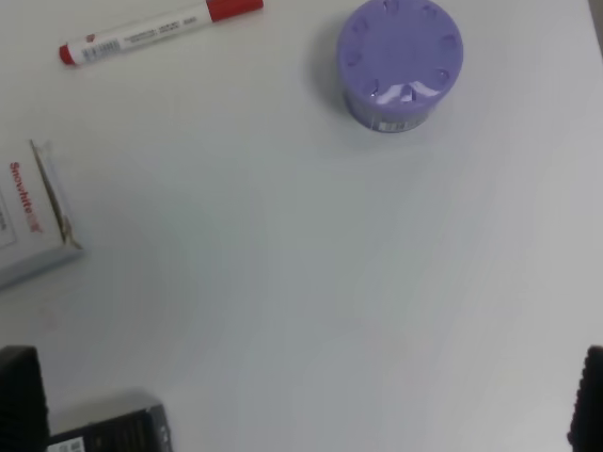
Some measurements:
Guess how far pixel 565,355 is from the lens. Measure in centimeters. -> 40.0cm
At what distance from the camera does pixel 127,404 appear in centimeters? -> 40.3cm
Looking at this photo, what's the depth of pixel 421,376 in centimeters? -> 40.0cm
Tell me the distance between the camera and pixel 135,13. Measure in centimeters. -> 46.7cm
Does pixel 102,211 lie beyond 20cm of the camera? Answer yes or no. -> yes
what is distance of pixel 569,177 to the camera
Measure in centimeters. -> 42.7cm
Depth to pixel 238,191, please. Measure in centimeters. -> 43.3cm
